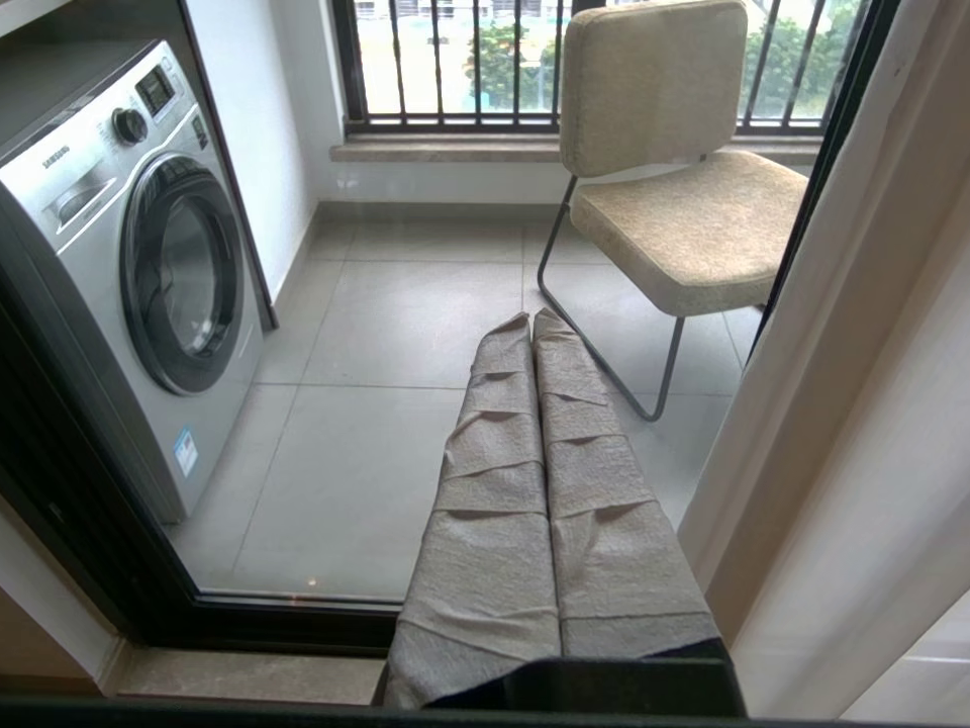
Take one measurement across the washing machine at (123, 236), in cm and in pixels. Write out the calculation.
Actual span ≈ 84.7 cm
Endpoints: (22, 46), (228, 434)
Span in the image = √((228 - 22)² + (434 - 46)²) = 439 px
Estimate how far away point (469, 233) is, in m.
2.144
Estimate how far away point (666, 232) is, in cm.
146.7
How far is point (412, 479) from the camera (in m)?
1.484
